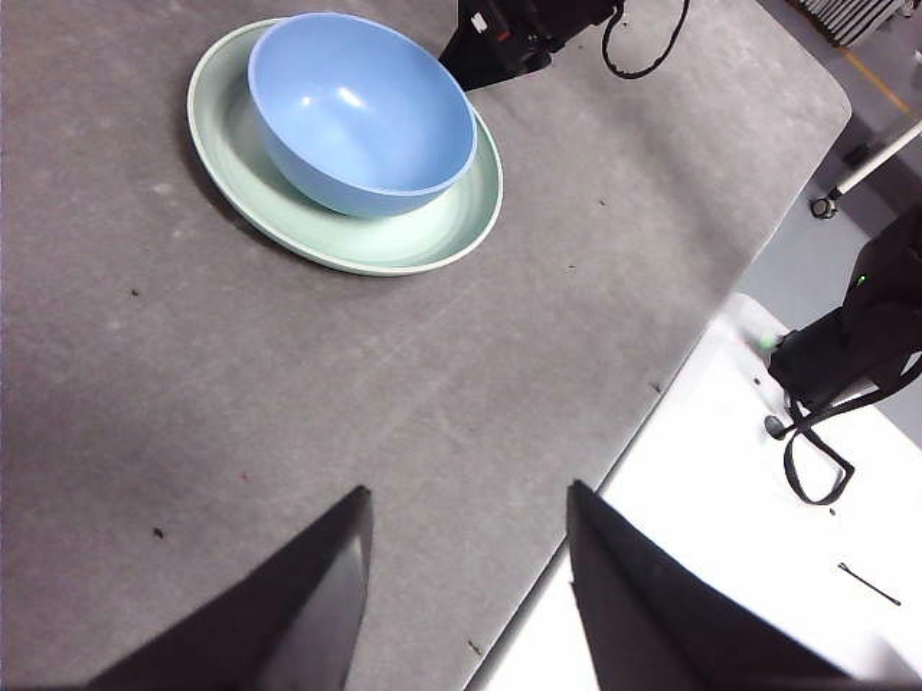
(1) From the camera's perspective, does the hand sit right or left of the green plate at (427, 238)?
Solution: Right.
(2) Would reaching the blue bowl at (366, 123) require the gripper fingertips to move farther than 12 inches in a straight line?
Solution: Yes.
(3) Suppose the gripper extends 30 inches forward. Do the fingertips end up beyond the point level with the green plate at (427, 238)?
Solution: Yes.
(4) To get to the blue bowl at (366, 123), what vertical direction in the photo does the green plate at (427, 238) need to move in?
Solution: Up.
